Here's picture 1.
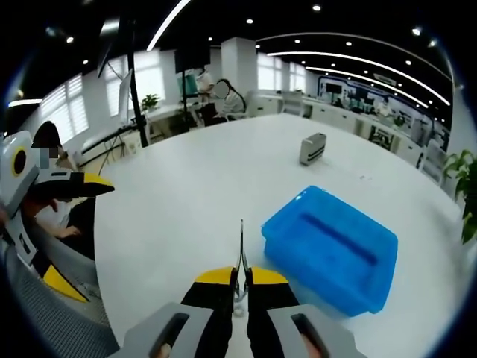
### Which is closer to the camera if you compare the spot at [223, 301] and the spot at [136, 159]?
spot at [223, 301]

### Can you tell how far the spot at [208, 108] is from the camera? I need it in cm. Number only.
217.6

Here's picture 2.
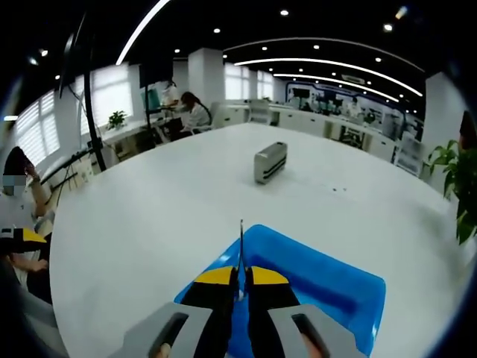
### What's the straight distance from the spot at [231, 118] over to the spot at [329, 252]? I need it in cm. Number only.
341.1

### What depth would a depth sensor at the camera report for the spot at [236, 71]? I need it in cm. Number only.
445.6

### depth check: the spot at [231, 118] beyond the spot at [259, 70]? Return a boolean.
false

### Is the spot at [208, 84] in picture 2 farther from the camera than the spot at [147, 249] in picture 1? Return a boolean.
true

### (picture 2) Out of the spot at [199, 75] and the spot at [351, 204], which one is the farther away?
spot at [199, 75]

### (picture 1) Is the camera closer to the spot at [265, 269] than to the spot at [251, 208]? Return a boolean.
true

